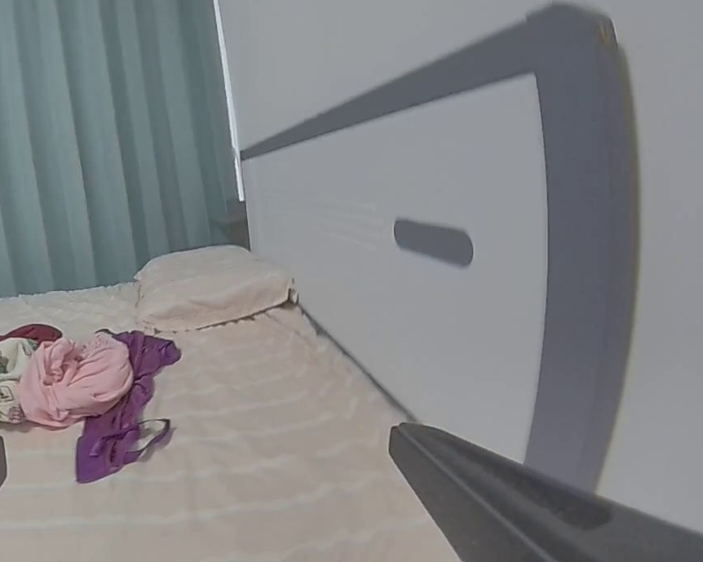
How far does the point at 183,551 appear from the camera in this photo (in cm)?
37.6

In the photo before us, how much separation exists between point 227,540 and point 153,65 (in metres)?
1.889

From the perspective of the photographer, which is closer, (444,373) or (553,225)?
(553,225)

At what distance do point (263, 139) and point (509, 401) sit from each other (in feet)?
3.332

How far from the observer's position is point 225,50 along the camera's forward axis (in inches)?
61.99

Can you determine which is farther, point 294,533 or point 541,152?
point 294,533

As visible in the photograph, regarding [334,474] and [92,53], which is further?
[92,53]

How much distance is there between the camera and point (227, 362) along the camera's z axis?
2.682 ft

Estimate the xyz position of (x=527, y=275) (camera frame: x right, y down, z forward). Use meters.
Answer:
(0.149, -0.003, 0.370)

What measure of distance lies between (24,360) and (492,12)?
2.646ft

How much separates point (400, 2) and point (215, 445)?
614 mm

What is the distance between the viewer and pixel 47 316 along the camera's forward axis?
1.060m

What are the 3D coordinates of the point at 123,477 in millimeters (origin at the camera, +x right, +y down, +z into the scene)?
(-270, 264, 467)

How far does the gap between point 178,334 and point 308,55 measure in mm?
691

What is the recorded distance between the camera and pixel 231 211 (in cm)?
181.8

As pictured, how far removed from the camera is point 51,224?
1556 mm

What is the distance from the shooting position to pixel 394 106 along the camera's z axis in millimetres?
512

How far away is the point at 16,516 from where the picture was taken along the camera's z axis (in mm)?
359

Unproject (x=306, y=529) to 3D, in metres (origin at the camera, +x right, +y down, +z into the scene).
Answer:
(-0.031, 0.263, 0.427)

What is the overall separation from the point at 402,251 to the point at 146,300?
721 millimetres

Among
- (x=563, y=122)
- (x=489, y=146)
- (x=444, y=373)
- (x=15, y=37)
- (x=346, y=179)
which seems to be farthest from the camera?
(x=15, y=37)

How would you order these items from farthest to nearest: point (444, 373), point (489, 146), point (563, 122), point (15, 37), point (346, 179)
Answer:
point (15, 37)
point (346, 179)
point (444, 373)
point (489, 146)
point (563, 122)

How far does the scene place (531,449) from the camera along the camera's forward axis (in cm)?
38.4
